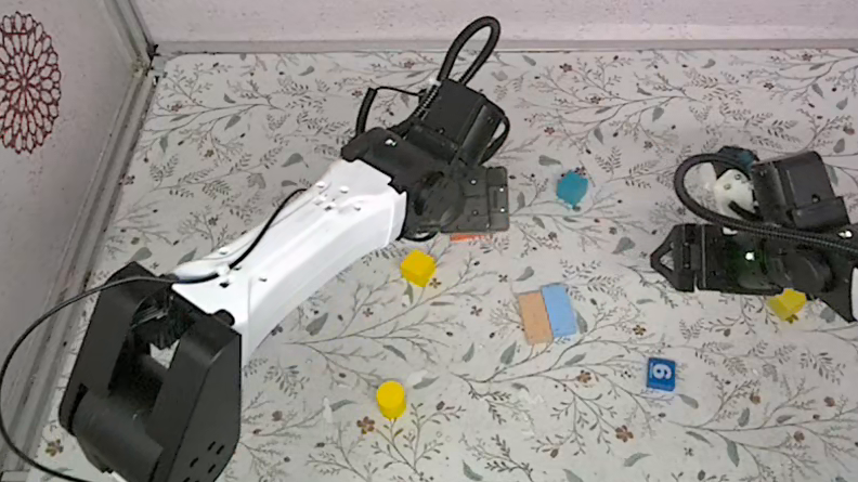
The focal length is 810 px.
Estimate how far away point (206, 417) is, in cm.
46.5
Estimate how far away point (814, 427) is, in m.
0.874
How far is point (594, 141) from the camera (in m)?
1.133
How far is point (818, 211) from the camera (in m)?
0.691
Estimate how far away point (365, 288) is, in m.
0.982
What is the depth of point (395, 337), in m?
0.943
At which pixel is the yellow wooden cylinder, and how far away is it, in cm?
(390, 399), 86.8 cm
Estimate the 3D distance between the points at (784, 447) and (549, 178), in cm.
42.4
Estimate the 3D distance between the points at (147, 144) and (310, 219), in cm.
67.2
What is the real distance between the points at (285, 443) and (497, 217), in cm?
33.8
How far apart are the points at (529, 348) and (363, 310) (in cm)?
20.2
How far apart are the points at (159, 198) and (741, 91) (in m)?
0.830
